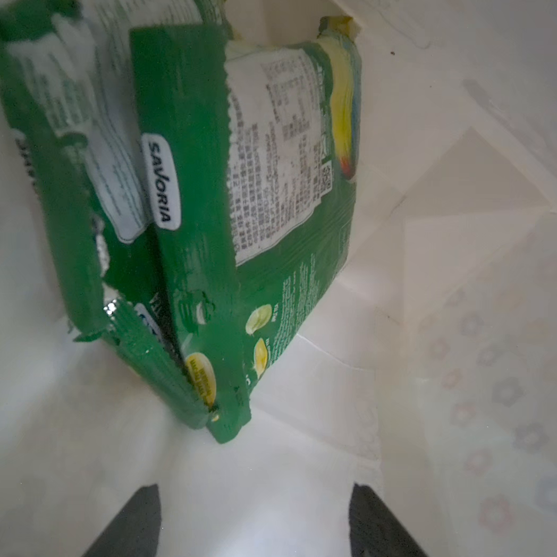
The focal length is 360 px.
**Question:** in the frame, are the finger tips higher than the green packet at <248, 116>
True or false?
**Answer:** False

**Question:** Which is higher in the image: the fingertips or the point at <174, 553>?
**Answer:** The fingertips

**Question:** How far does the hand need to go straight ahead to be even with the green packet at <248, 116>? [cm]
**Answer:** 5.4

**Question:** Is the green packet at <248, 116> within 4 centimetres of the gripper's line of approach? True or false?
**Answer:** False

